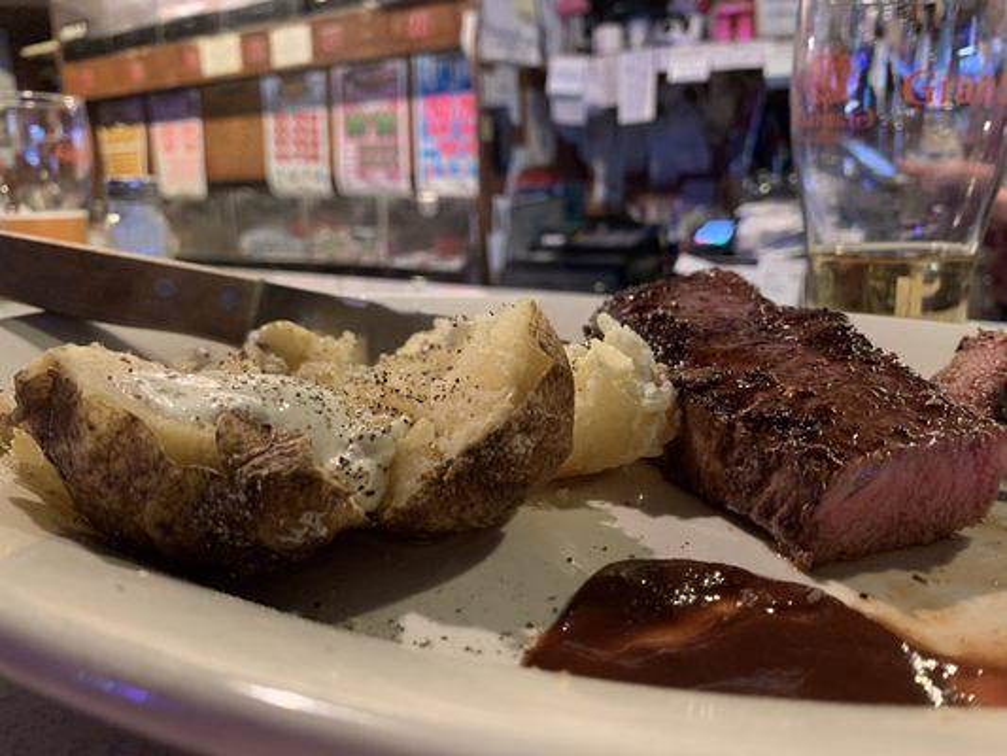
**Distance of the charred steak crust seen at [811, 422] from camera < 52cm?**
yep

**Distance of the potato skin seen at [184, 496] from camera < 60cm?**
yep

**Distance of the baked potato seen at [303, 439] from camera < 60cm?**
yep

